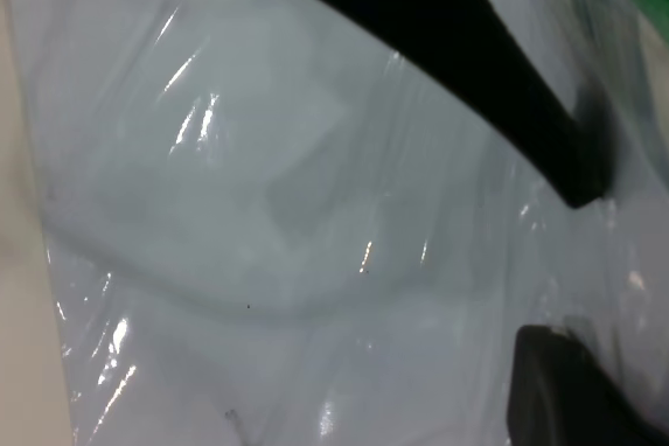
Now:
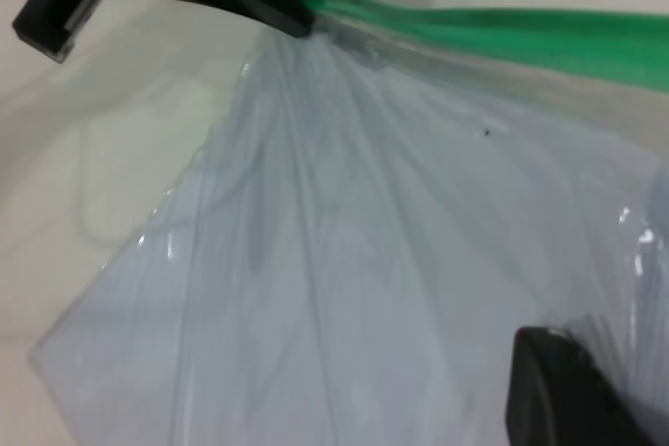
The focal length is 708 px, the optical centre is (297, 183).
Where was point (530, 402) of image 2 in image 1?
on the gripper
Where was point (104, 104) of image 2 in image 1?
out of view
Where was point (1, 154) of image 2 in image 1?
out of view
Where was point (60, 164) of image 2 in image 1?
out of view
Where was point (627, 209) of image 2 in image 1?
out of view
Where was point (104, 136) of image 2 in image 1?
out of view
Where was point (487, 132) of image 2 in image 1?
out of view
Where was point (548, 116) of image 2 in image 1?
out of view
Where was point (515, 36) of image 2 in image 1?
out of view
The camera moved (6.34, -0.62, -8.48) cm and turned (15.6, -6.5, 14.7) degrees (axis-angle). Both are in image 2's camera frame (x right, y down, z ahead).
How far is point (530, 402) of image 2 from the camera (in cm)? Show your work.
In image 1: it moves with the camera, so can't triangulate
Depth ~ 10.7 cm
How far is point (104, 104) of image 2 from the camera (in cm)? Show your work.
In image 1: out of view, so can't triangulate
Depth ~ 40.5 cm
